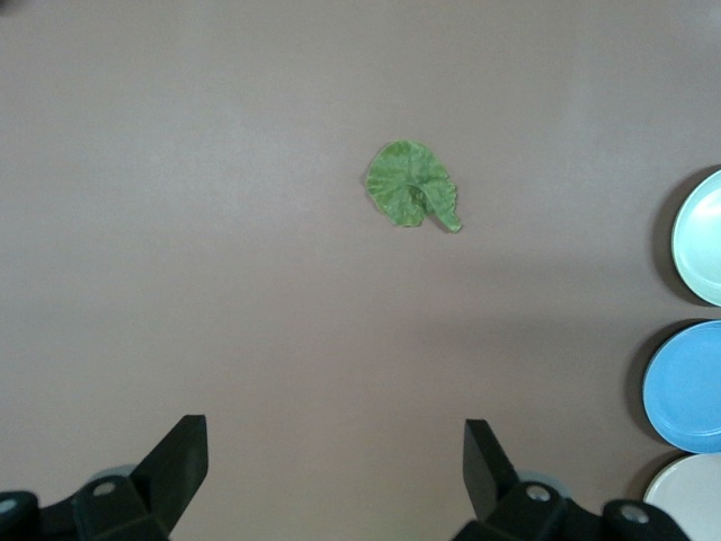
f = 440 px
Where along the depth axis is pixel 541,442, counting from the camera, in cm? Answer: 64.7 cm.
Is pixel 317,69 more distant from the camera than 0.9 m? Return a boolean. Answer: False
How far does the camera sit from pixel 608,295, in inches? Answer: 24.2 in.
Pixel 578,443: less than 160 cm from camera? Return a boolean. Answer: True
